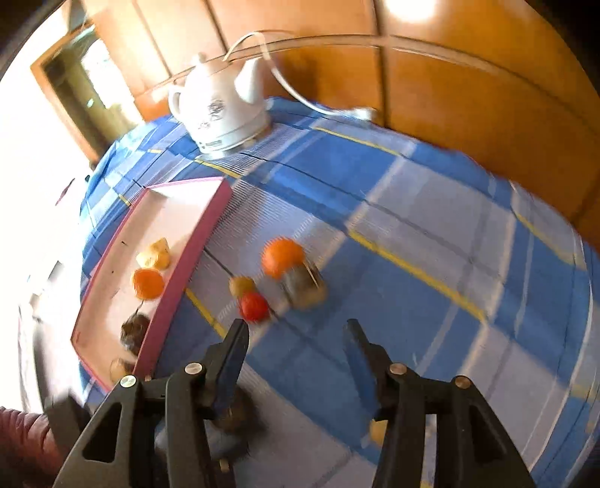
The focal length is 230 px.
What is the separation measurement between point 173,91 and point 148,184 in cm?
19.5

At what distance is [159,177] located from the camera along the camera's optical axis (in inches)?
15.16

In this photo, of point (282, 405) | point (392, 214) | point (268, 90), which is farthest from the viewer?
point (268, 90)

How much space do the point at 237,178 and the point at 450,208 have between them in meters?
0.28

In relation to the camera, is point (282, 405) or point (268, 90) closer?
point (282, 405)

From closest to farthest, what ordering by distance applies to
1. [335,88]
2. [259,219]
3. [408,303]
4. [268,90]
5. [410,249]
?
[408,303] < [410,249] < [259,219] < [335,88] < [268,90]

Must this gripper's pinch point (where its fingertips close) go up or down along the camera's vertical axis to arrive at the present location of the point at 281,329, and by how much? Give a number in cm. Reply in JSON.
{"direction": "down", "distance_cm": 2.2}

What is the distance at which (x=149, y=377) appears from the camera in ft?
0.59

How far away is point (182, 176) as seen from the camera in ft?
1.20

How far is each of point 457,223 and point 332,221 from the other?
0.462ft

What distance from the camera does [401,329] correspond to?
0.563 feet

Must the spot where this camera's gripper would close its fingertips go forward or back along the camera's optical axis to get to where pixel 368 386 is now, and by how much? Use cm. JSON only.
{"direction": "back", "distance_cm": 5.7}

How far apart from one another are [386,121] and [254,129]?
22.8 centimetres

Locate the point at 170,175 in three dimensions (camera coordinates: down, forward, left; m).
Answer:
(-0.171, 0.382, 0.246)

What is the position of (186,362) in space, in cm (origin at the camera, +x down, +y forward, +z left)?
(9.8, 19.0, 10.5)

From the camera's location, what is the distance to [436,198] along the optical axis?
0.735ft

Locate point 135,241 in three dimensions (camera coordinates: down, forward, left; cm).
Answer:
(-3.2, 30.2, 25.6)

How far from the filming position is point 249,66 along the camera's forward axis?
0.24 m

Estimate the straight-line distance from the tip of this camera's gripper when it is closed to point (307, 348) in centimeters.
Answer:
6.4

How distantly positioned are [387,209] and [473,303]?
133 mm

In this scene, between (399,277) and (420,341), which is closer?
(420,341)

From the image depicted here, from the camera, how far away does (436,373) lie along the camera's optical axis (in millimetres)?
145

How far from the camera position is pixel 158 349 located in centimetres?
19.6

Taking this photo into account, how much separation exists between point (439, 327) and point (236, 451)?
7.98 inches

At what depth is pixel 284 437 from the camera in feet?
0.48

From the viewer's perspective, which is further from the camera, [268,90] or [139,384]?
[268,90]

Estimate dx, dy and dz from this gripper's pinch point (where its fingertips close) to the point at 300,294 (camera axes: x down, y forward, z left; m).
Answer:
(-0.012, 0.046, -0.003)
